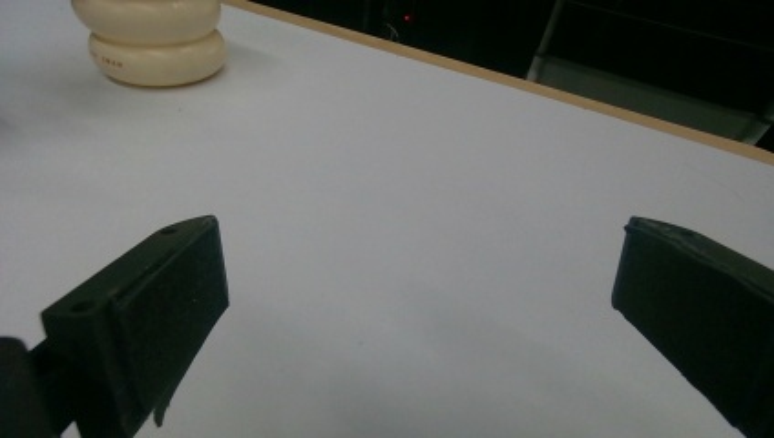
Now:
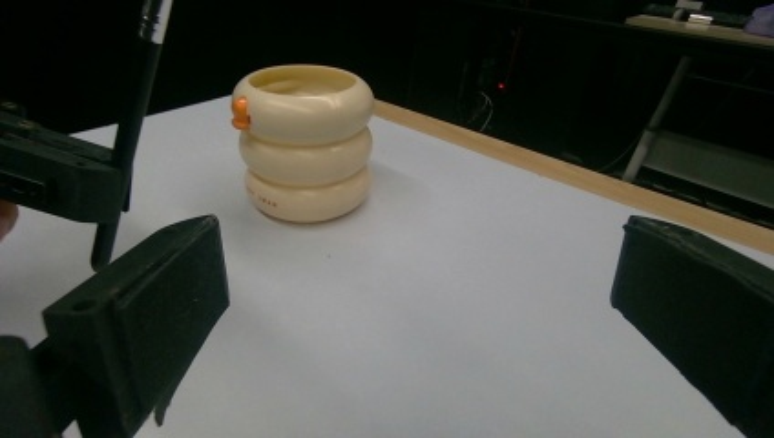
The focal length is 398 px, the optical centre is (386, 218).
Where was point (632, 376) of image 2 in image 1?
[435, 176]
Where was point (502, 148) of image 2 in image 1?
[374, 42]
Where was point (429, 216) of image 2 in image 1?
[286, 83]
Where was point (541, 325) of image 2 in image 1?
[369, 150]
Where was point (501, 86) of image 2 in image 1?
[406, 18]
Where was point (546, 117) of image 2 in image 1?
[449, 47]
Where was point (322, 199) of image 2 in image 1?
[170, 60]
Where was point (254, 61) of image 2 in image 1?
out of view
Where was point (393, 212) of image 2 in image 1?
[250, 81]
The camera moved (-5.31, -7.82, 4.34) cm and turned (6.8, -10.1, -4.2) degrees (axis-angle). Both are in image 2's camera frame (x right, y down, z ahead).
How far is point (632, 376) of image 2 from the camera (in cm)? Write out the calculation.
In image 1: (435, 176)
Lens distortion: small
Corrected for the turn = (435, 176) rotated by (-6.8, 10.1, 4.2) degrees = (509, 229)
Parallax in y = 229 - 376 = -147 px
Pixels from centre = 229 - 218 = 11 px
Depth = (focal length * move down - pixels from centre * move ahead) / parallax = (398 * (-7.82) - 11 * 4.34) / (-147) = (-3112.36 - 47.74) / (-147) = -3160.1 / (-147) = 21.5 cm
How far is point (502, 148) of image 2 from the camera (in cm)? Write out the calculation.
In image 1: (374, 42)
Lens distortion: small
Corrected for the turn = (374, 42) rotated by (-6.8, 10.1, 4.2) degrees = (454, 96)
Parallax in y = 96 - 148 = -52 px
Pixels from centre = 96 - 218 = -122 px
Depth = (focal length * move down - pixels from centre * move ahead) / parallax = (398 * (-7.82) - (-122) * 4.34) / (-52) = (-3112.36 - (-529.48)) / (-52) = -2582.88 / (-52) = 49.7 cm
